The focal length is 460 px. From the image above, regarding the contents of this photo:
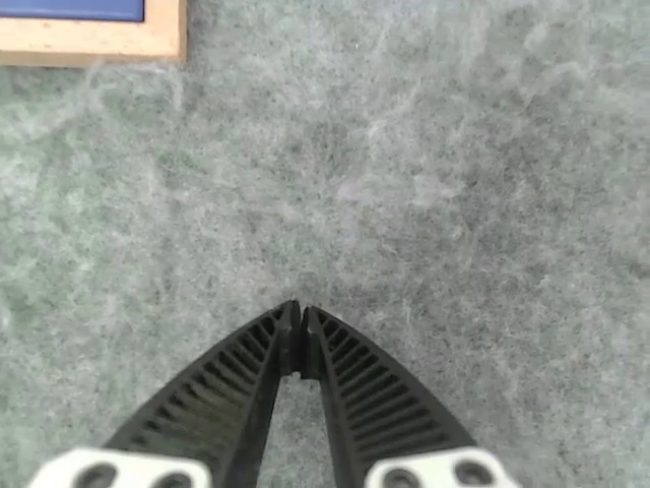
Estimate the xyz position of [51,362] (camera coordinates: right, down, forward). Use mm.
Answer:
(-78, 32, 126)

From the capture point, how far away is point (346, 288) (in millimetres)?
138

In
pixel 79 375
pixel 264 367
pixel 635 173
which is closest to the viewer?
pixel 264 367

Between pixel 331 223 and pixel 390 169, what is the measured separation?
25 millimetres

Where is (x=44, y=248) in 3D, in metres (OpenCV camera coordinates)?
(-0.081, 0.001, 0.129)

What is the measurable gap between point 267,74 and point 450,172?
0.06 metres

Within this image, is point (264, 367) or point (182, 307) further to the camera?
point (182, 307)

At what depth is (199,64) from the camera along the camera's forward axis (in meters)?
0.14

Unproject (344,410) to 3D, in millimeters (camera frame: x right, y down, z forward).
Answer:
(2, 32, 89)

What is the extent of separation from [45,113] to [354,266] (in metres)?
0.10

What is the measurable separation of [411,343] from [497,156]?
0.215ft

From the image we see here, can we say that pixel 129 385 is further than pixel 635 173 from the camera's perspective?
No

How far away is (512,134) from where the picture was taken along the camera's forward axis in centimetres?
14.8

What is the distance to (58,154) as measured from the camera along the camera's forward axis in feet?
0.43

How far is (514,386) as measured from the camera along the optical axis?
14.1 centimetres

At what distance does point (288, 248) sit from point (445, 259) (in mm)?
48

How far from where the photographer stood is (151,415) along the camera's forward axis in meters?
0.09

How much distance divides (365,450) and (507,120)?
0.11m

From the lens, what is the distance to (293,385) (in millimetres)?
132

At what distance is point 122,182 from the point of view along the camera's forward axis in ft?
0.43

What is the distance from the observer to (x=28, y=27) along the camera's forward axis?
12.6 centimetres

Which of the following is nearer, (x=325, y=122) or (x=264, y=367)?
(x=264, y=367)

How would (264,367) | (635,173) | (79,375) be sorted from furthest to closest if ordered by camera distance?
(635,173)
(79,375)
(264,367)
